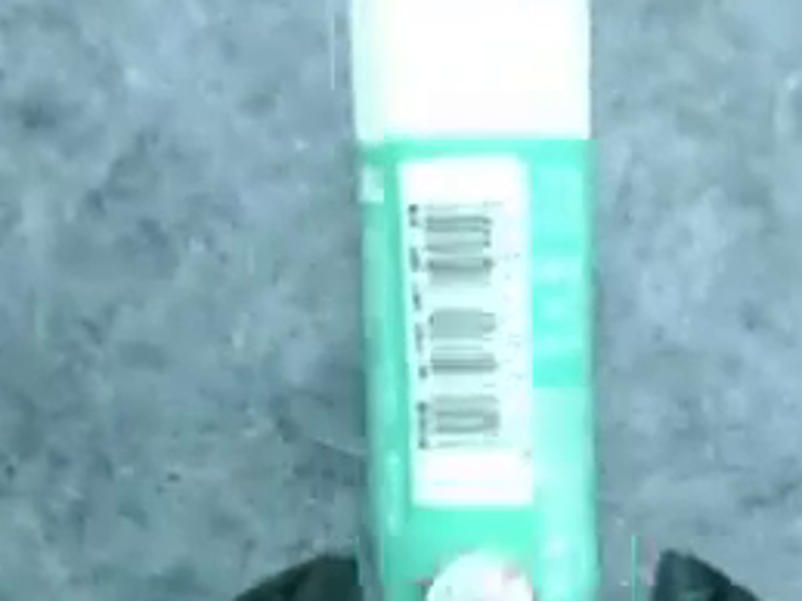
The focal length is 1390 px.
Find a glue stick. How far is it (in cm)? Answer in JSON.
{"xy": [472, 60], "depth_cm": 11.2}
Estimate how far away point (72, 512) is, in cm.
15.9
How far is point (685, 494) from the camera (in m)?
0.155
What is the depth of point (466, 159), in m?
0.114
